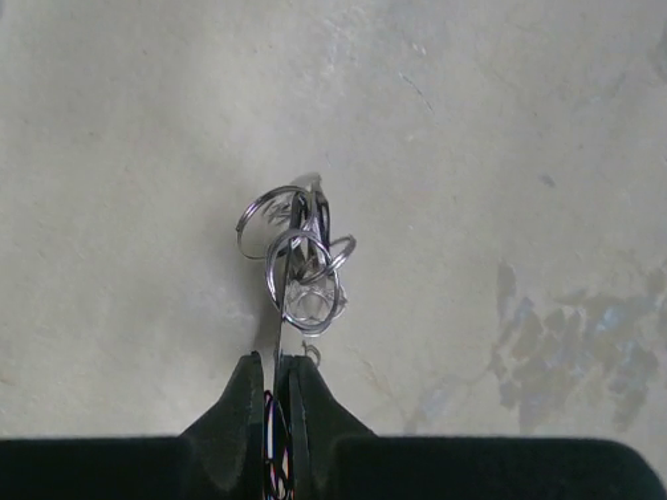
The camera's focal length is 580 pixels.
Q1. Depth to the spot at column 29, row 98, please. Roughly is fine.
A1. 22 cm.

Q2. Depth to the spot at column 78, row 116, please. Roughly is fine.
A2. 23 cm.

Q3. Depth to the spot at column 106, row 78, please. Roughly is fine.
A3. 23 cm.

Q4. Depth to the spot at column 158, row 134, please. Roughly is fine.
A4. 24 cm.

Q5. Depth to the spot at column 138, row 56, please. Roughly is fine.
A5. 23 cm.

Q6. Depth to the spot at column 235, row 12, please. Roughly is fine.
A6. 24 cm.

